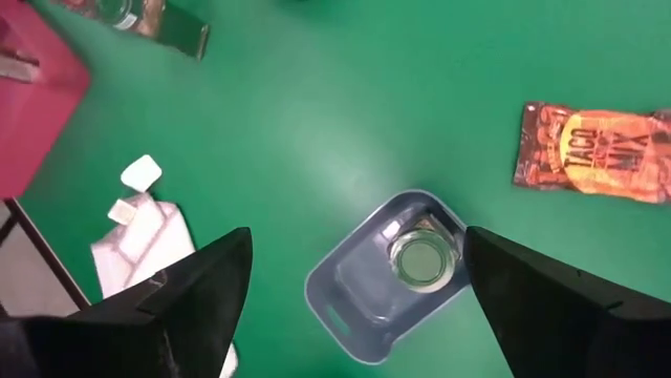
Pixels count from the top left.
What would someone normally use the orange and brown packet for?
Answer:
Seasoning tacos
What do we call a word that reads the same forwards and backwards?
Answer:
It is called a palindrome.
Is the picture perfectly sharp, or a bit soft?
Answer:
A bit soft
nearer the camera? the spot @ x=351, y=299 or the spot at pixel x=483, y=307
Answer in a sentence.
Answer:
The spot at pixel x=483, y=307 is closer.
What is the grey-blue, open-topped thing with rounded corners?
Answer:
It is a small tray or shallow container.
Is the taco-mix packet @ x=596, y=150 less than 8.2 inches from the camera? (yes/no)
Answer:
no
Are the camera and the spot at pixel x=664, y=169 separated by more than 20 inches? (yes/no)
Answer:
no
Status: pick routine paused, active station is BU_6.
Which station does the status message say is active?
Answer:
BU_6
